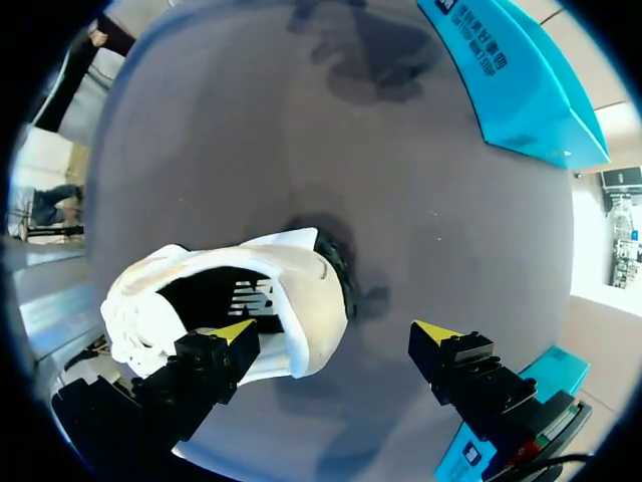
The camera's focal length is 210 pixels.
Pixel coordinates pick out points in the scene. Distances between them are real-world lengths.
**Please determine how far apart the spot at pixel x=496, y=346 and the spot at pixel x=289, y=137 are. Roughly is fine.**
0.39 meters

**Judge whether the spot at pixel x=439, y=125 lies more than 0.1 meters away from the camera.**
Yes

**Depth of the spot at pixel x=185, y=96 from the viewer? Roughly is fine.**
0.16 meters

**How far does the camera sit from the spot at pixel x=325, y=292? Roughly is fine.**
0.10 meters

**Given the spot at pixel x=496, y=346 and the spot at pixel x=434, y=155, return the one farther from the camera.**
The spot at pixel x=496, y=346

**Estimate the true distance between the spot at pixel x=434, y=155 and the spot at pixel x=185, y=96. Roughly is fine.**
0.31 meters

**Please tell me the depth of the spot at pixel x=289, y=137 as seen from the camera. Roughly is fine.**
0.18 meters

